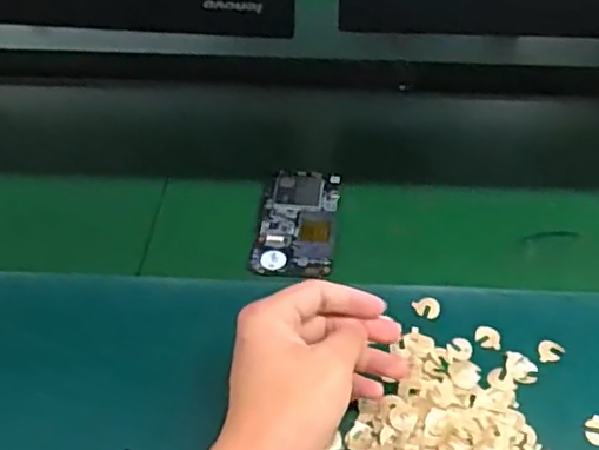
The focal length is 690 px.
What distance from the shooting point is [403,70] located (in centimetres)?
95.2

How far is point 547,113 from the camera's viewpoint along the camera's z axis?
98.6 cm

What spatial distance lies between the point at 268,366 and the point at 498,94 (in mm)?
735

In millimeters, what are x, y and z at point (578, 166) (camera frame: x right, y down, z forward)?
(411, -85, 1001)

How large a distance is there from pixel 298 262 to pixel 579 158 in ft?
2.031

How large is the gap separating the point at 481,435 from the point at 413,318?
10.2 centimetres

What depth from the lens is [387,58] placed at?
942 mm

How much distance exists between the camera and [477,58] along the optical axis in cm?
95.7

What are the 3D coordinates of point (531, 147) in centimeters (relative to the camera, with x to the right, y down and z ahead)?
(34.2, -11.3, 100.8)

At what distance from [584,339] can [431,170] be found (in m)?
0.569

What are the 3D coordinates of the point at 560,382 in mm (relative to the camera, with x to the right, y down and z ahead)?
(180, 108, 459)

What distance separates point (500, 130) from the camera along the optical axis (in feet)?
3.295

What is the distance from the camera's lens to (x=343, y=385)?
1.196 ft

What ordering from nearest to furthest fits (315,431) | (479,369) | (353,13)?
(315,431), (479,369), (353,13)

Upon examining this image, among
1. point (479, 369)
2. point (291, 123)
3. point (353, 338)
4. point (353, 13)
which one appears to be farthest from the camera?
point (291, 123)

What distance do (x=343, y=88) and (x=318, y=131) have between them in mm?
65

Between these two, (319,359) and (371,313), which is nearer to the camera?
(319,359)

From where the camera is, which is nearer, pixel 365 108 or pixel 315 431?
pixel 315 431

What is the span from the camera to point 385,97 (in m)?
0.958

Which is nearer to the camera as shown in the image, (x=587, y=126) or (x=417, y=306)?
(x=417, y=306)

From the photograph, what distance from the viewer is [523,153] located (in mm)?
1013

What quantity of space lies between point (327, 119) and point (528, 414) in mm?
577

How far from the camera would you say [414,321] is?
1.624 ft
